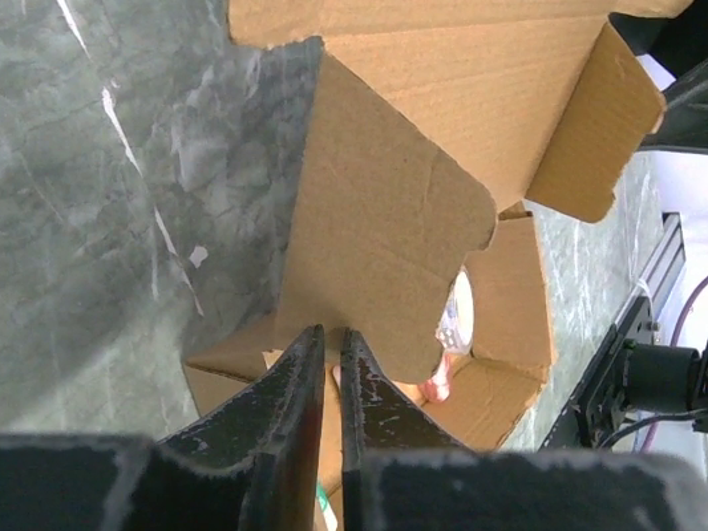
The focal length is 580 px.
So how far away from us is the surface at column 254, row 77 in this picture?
22.7 centimeters, roughly.
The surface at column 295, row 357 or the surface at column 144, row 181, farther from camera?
That's the surface at column 144, row 181.
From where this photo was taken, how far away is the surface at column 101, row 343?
Looks like 18.2 centimeters.
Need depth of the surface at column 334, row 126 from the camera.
The depth is 12.8 centimeters.
